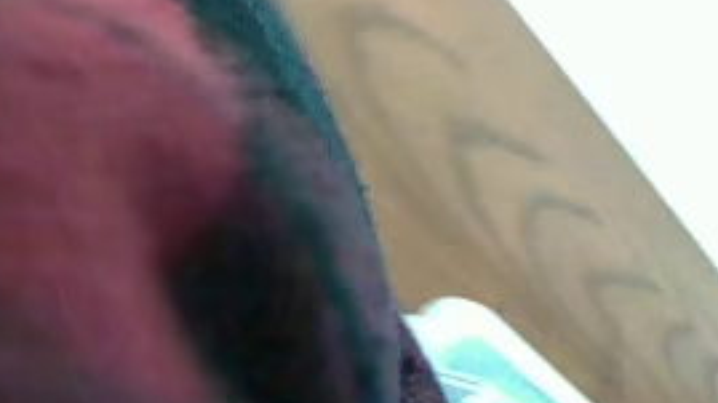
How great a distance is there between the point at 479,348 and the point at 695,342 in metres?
0.524

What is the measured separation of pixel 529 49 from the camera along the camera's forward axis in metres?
0.587

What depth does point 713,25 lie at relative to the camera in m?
0.535

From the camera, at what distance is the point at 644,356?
74.0 cm

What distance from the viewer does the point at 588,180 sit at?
653mm

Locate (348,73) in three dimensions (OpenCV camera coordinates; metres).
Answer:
(-0.007, -0.069, 0.468)

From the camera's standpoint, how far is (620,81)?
0.624m

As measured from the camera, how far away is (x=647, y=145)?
2.276ft

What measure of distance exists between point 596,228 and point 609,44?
0.146 meters

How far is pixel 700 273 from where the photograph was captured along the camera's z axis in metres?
0.799

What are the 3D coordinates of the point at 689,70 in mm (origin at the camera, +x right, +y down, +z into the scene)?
(208, -85, 583)

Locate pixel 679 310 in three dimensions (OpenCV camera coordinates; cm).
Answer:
(26.1, 8.9, 77.5)

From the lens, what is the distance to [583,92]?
64.3 cm

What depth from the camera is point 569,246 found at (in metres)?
0.644
